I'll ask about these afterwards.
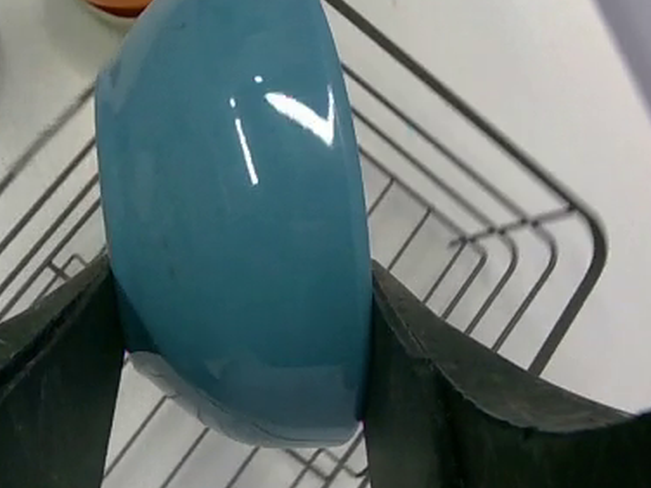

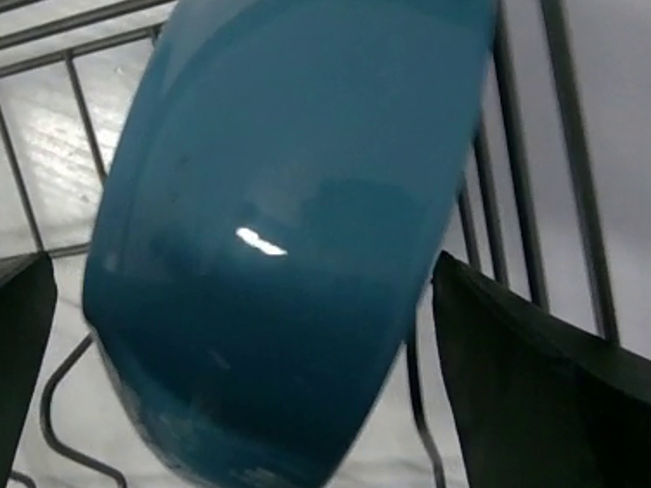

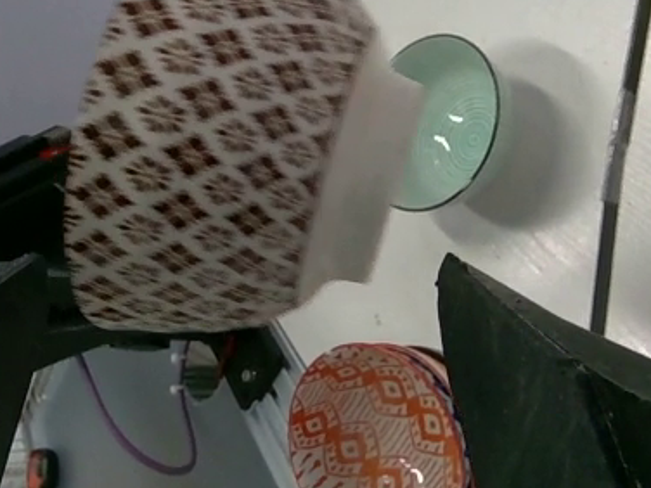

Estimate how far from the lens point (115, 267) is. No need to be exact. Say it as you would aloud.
Six inches
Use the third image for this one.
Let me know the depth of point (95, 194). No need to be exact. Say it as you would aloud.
Five inches
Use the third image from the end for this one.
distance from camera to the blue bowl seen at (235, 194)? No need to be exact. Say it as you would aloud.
Five inches
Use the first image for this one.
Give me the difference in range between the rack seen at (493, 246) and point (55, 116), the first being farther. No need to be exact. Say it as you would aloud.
Three inches
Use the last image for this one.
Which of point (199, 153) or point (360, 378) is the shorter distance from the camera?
Point (199, 153)
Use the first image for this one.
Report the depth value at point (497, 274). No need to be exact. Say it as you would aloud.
Eighteen inches
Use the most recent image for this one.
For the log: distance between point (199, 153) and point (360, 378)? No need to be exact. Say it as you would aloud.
Twelve inches
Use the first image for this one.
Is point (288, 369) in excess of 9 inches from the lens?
No
